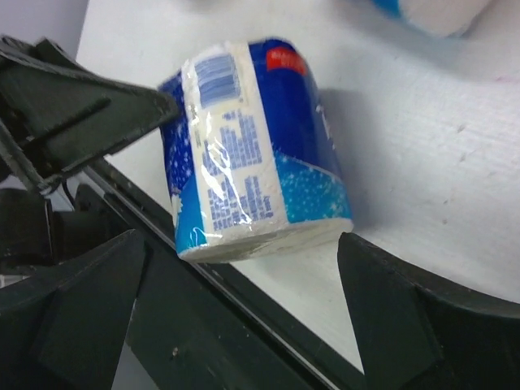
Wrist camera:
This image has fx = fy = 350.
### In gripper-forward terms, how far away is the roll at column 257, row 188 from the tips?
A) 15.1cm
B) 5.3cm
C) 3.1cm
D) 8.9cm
C

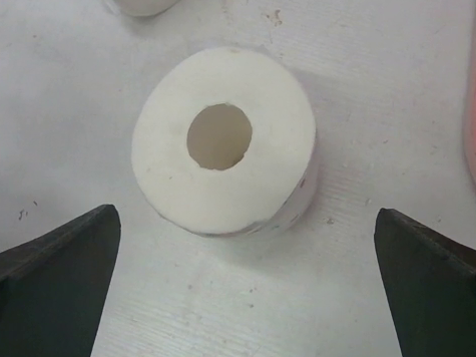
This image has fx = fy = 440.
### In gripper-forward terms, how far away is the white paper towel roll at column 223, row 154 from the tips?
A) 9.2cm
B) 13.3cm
A

